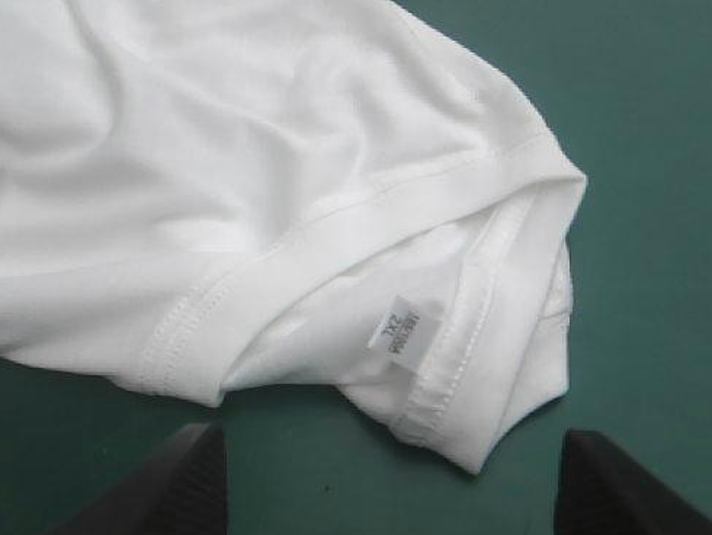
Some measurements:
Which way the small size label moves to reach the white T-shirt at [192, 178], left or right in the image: left.
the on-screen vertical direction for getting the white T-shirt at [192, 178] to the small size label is down
